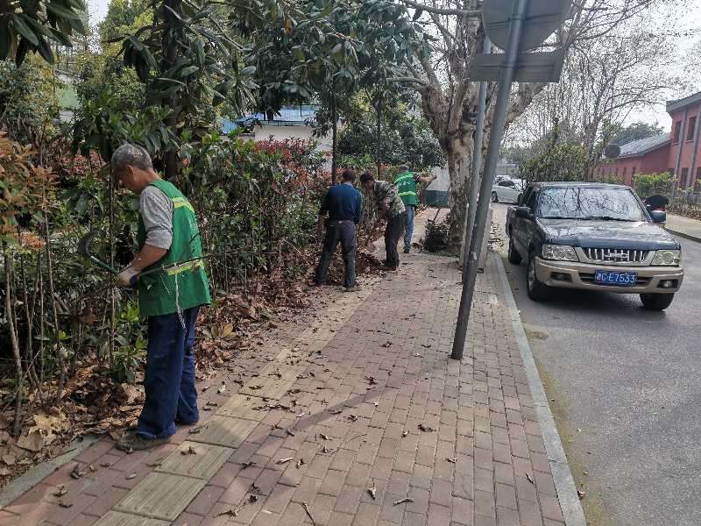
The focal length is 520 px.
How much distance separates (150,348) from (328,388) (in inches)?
63.2

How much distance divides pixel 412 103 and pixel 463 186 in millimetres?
2105

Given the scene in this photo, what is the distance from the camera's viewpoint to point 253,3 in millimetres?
5207

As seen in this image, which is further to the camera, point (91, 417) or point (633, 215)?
point (633, 215)

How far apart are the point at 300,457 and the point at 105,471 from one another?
116 cm

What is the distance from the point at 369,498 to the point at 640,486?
1.87 metres

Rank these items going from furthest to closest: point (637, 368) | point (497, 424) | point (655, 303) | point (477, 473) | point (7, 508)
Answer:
point (655, 303), point (637, 368), point (497, 424), point (477, 473), point (7, 508)

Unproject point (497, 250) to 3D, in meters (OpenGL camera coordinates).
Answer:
(3.82, 0.33, -13.43)

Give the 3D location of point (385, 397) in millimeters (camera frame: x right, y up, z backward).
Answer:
(293, -1111, -4262)

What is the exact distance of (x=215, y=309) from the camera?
552 centimetres

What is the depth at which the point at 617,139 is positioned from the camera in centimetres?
5944

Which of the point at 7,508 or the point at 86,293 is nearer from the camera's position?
the point at 7,508

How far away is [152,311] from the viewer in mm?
3195

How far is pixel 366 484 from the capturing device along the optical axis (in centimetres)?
308

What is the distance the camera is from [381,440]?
3.59m

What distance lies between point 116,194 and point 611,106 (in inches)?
1020

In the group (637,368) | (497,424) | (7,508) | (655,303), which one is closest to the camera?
(7,508)

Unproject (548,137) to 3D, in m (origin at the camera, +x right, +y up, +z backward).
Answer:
(11.53, 7.30, -29.97)

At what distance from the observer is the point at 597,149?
81.1 feet

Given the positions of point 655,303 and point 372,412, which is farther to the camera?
point 655,303

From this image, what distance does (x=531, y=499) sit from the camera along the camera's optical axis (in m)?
3.09

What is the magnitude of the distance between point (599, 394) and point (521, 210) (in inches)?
174

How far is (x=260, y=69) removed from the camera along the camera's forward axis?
8.01m
